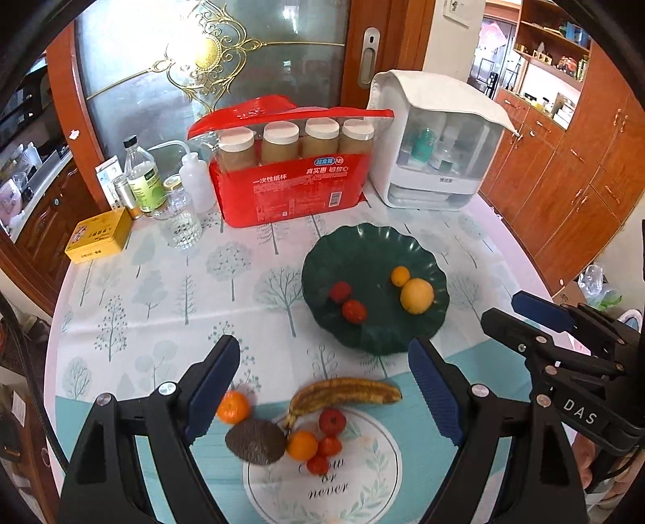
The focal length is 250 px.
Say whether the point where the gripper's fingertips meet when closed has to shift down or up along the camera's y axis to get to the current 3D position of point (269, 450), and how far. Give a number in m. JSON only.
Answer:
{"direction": "down", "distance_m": 0.158}

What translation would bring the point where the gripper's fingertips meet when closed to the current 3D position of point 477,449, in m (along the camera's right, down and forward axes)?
(0.044, 0.015, -0.085)

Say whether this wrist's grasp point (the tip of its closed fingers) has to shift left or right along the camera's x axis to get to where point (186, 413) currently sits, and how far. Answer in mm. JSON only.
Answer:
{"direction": "left", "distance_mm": 44}

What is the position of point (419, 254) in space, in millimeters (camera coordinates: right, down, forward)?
(178, -34, 425)

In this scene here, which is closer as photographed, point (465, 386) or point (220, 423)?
point (465, 386)

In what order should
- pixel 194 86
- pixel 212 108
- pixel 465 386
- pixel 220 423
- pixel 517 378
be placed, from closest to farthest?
pixel 465 386, pixel 220 423, pixel 517 378, pixel 194 86, pixel 212 108

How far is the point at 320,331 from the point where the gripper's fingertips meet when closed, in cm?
22.9

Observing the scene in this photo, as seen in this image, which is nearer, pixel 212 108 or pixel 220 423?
pixel 220 423

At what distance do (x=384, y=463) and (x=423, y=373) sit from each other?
0.845 ft

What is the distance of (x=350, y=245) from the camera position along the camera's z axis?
1.422ft

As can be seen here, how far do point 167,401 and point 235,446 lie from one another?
8.48 inches

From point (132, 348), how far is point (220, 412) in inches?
7.77

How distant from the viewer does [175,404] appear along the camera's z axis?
0.065m

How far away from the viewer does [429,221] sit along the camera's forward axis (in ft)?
1.679

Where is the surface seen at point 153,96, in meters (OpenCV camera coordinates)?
(-0.367, -0.385, 0.343)

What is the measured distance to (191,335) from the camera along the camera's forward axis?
33.1cm

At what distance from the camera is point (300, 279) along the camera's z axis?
0.403 metres

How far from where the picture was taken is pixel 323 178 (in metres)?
0.410

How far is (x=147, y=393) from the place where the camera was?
0.881 feet

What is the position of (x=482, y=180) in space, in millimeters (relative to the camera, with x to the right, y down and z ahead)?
(371, -213, 454)

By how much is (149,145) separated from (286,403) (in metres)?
0.615

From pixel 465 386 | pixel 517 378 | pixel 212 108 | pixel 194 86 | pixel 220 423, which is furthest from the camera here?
pixel 212 108

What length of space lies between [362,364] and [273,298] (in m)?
0.167

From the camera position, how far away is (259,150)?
33.4 cm

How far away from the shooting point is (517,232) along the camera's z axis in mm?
1531

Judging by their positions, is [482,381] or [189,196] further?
[189,196]

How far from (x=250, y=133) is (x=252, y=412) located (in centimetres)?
38.9
